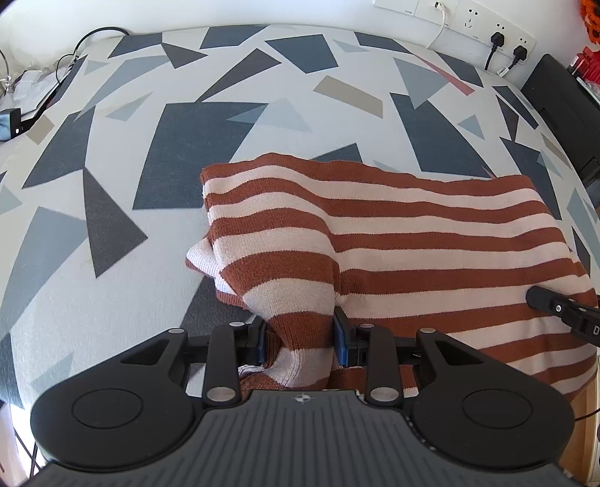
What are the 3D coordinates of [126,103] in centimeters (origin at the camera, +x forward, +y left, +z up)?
(26.3, 21.9, 17.7)

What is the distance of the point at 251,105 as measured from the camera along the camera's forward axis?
27.1 centimetres

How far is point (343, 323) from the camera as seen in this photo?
11.1cm

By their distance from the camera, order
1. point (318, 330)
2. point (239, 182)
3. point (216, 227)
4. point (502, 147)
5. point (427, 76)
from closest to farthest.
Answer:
point (318, 330) < point (216, 227) < point (239, 182) < point (502, 147) < point (427, 76)

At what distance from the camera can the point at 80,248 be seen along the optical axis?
0.179 meters

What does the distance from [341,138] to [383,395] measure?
0.247m

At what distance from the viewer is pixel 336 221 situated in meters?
0.187

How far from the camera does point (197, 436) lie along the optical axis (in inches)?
1.79

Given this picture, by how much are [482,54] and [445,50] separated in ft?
0.351

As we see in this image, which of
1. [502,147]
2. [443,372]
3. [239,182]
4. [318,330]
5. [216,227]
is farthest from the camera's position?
[502,147]

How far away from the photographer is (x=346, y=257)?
6.84 inches

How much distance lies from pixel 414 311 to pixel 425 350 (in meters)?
0.090

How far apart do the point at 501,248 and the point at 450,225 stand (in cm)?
5.4

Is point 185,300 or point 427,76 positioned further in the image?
point 427,76

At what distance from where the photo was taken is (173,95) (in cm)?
27.2

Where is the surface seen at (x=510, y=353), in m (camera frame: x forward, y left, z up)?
(0.153, -0.156, -0.081)

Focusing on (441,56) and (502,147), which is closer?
(502,147)

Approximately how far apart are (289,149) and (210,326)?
167 millimetres

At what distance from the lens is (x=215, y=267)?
136 mm

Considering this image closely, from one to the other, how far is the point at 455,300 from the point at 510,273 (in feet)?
0.222

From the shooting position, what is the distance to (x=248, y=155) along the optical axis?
0.777 feet

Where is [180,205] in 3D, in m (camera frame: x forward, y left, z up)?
(0.207, 0.097, 0.033)
